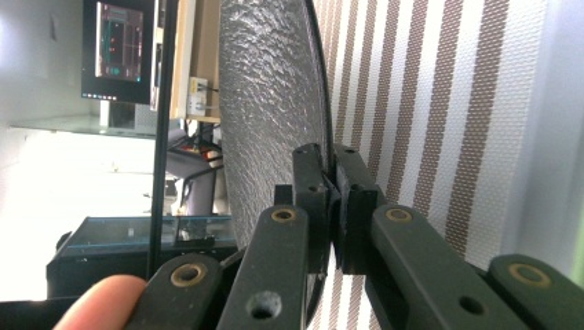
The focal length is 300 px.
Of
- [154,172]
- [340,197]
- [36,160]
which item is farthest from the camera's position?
[36,160]

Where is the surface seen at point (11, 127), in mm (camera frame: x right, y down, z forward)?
(-3386, -459, 3589)

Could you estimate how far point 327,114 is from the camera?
0.095 m

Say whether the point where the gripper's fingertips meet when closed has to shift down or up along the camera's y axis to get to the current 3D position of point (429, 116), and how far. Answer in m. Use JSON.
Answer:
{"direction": "up", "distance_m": 0.029}

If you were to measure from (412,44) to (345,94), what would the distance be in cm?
7.0

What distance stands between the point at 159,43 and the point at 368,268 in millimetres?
1894

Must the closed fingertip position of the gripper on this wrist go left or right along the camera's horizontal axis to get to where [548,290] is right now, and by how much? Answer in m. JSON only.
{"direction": "right", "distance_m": 0.036}

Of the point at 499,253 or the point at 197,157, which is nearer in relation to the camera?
the point at 499,253

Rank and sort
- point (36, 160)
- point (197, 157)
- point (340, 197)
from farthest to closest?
point (36, 160) → point (197, 157) → point (340, 197)

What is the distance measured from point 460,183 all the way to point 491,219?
0.070ft

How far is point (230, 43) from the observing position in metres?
0.220

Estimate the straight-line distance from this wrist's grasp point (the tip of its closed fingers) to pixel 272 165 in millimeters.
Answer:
79

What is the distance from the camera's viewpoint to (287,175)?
0.170 metres

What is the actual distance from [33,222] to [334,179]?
5022mm

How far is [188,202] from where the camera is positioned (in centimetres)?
307.8

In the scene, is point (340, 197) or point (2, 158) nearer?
point (340, 197)

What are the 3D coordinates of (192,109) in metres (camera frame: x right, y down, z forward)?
(-0.474, -0.266, 1.420)

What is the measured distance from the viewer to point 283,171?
0.575ft

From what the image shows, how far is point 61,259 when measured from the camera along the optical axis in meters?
1.167

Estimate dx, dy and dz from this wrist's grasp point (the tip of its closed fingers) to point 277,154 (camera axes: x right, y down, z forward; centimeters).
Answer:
(-1.8, -0.8, 6.9)

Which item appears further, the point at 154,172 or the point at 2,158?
the point at 2,158

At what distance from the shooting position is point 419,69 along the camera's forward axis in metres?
0.172

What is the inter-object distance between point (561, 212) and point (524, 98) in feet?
0.155

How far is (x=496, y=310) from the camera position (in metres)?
0.048

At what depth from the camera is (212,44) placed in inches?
55.70

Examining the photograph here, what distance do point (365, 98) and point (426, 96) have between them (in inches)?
2.11

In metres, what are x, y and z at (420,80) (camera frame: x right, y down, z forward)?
(0.074, -0.049, 0.171)
